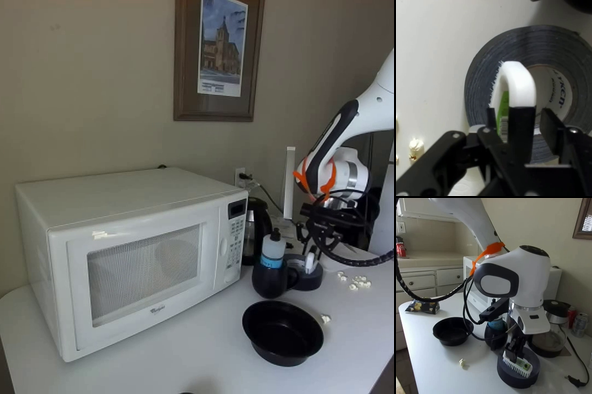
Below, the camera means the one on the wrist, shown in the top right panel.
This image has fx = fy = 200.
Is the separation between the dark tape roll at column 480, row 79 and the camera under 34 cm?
Yep.

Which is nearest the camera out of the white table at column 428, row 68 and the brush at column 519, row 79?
brush

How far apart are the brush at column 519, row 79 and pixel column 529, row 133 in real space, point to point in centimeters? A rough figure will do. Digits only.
4

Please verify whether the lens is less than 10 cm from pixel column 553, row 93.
Nope.

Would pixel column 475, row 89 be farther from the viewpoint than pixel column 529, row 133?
Yep.

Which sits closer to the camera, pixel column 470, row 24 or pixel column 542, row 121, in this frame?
pixel column 542, row 121

